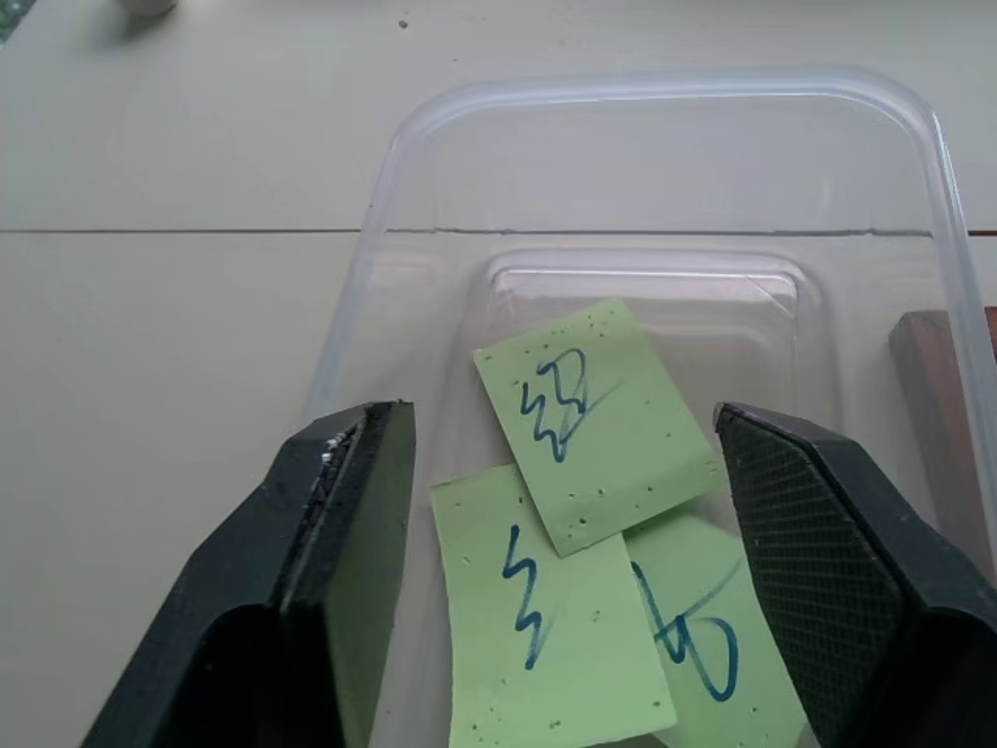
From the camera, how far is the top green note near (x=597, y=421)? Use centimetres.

17.4cm

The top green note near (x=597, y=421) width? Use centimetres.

4.9cm

